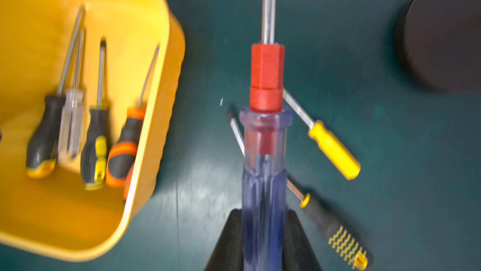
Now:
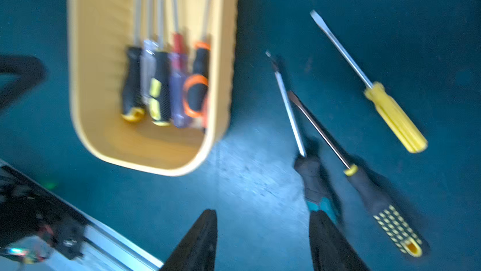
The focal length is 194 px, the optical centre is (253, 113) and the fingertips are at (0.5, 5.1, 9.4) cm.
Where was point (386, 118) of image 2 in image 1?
[328, 151]
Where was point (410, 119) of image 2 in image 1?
[347, 149]
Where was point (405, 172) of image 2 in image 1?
[348, 192]
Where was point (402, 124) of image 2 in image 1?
[340, 156]
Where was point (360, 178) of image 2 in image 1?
[313, 207]
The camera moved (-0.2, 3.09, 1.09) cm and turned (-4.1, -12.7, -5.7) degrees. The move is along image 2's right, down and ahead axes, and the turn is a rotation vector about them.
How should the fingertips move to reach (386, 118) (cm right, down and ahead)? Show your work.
Match in image 1: (328, 151)
Lens distortion: small, but non-square pixels can throw off triangulation
Estimated depth ≈ 19.0 cm
Right of the camera = (x - centre x) · depth / focal length = (386 - 253) · 19.0 / 194 = 13.0 cm
Down from the camera = (y - centre y) · depth / focal length = (118 - 113) · 19.0 / 194 = 0.5 cm
From the fingertips = (right, down, depth) - fingertips = (13.0, 0.5, 19.0) - (0.5, 5.1, 9.4) = (12.5, -4.6, 9.6) cm
If I closed now, would that point be between the fingertips? no
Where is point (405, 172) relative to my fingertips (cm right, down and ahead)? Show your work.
Match in image 1: (348, 192)
Lens distortion: small
With the camera's turn undone = (348, 192) rotated by (4.1, 12.7, 5.7) degrees = (395, 198)
Parallax in y = 198 - 172 = 26 px
Pixels from centre = 198 - 113 = 85 px
Depth = (focal length · move down - pixels from centre · move ahead) / parallax = (194 · 3.09 - 85 · 1.09) / 26 = (599.46 - 92.65) / 26 = 506.81 / 26 = 19.5 cm
Right of the camera ≈ 15.3 cm
Down from the camera ≈ 5.5 cm
From the fingertips = (right, down, depth) - fingertips = (15.3, 5.5, 19.5) - (0.5, 5.1, 9.4) = (14.8, 0.4, 10.1) cm
If I closed now, would that point be between the fingertips? no
